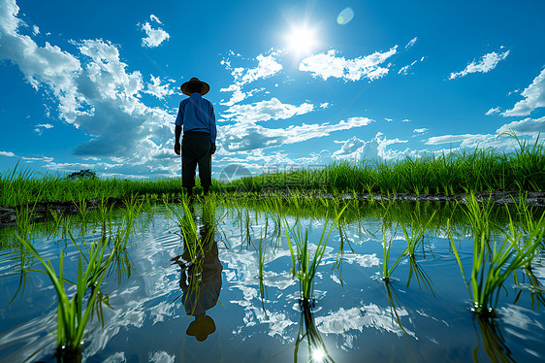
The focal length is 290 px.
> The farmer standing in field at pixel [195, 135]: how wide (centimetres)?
59 cm
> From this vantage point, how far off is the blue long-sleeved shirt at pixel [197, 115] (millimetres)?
4123 mm
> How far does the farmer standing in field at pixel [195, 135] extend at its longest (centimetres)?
171 cm
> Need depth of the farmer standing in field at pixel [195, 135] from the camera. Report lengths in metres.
4.12 m
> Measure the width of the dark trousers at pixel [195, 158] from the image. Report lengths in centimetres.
44 cm
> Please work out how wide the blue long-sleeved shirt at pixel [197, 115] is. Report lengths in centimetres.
54 cm
